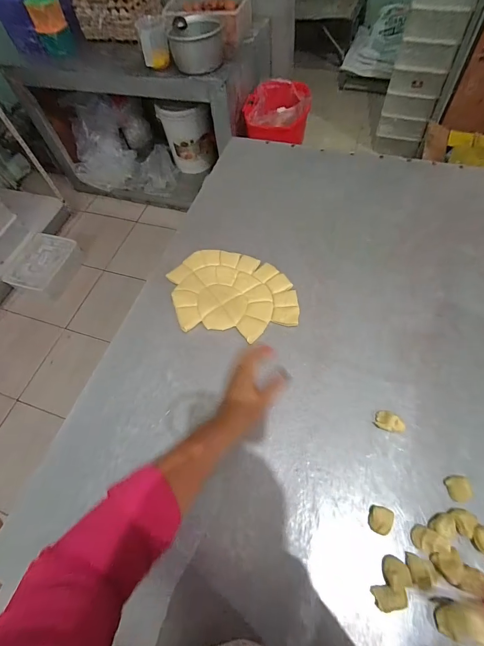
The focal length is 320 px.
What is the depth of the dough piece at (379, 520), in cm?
44.4
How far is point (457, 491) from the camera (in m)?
0.449
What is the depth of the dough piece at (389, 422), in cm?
50.4
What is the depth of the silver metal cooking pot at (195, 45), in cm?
140.7
